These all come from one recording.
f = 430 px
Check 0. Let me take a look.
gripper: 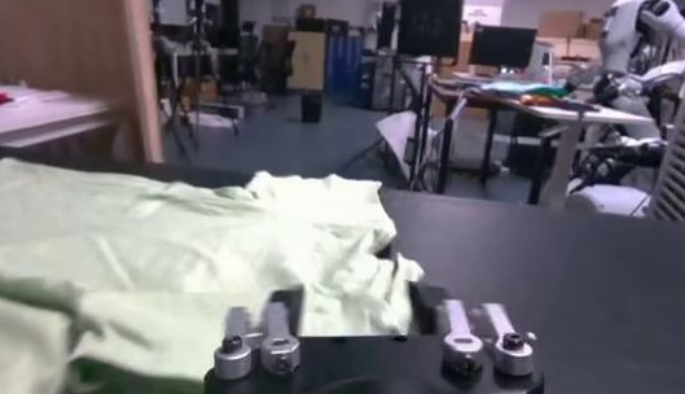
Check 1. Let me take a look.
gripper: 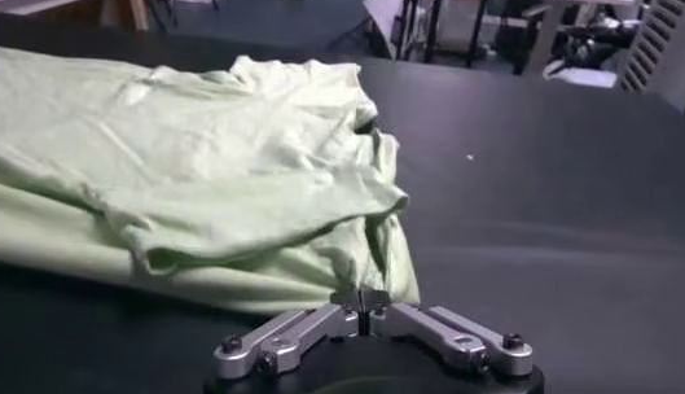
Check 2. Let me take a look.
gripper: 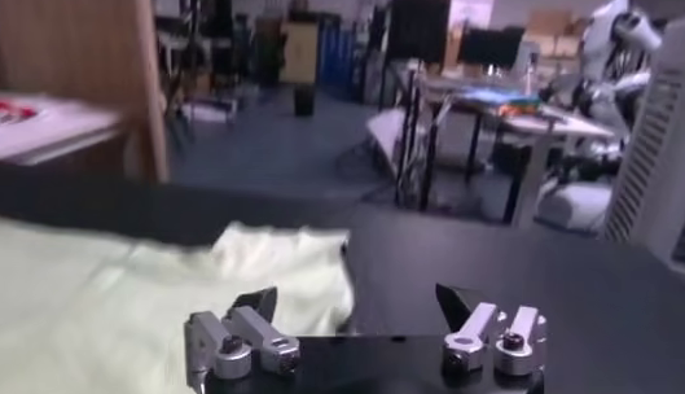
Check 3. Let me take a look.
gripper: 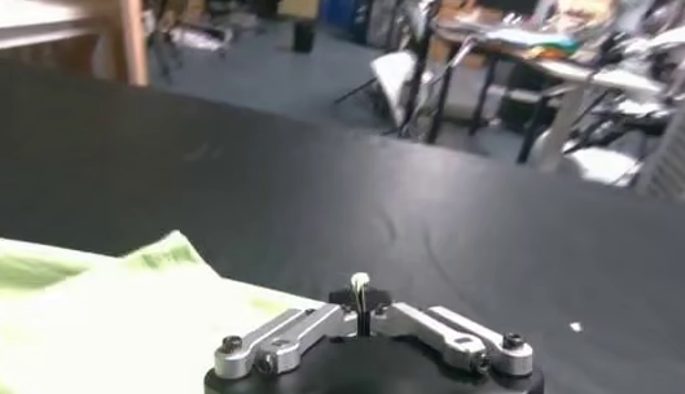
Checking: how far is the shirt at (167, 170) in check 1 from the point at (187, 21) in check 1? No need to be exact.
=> 393 cm.
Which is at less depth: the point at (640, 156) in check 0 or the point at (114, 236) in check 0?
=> The point at (114, 236) in check 0.
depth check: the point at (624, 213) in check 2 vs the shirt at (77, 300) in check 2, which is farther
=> The point at (624, 213) in check 2.
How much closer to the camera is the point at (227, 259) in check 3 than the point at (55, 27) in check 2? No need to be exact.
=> 115 cm.
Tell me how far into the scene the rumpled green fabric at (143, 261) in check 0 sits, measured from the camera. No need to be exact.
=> 34 cm.
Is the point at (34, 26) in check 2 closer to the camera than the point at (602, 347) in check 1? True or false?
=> False.
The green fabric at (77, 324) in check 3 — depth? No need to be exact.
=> 21 cm.
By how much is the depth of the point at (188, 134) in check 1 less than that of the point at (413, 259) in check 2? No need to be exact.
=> 22 cm.
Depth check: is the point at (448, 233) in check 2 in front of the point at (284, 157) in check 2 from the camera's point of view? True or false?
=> True.
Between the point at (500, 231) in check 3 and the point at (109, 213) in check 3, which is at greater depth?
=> The point at (500, 231) in check 3.
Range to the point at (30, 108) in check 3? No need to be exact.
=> 42 cm.
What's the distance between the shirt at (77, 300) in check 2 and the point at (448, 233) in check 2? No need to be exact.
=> 47 cm.
